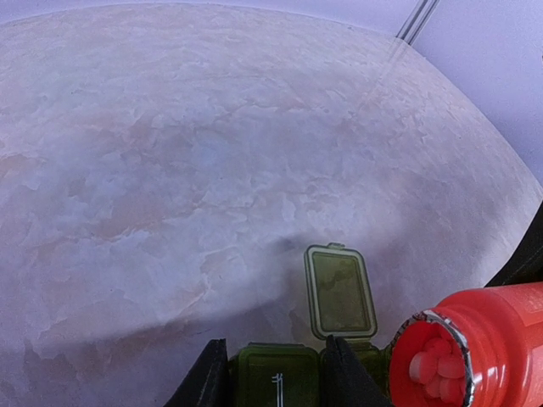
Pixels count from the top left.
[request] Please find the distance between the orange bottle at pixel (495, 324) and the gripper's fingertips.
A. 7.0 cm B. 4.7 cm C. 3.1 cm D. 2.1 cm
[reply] A
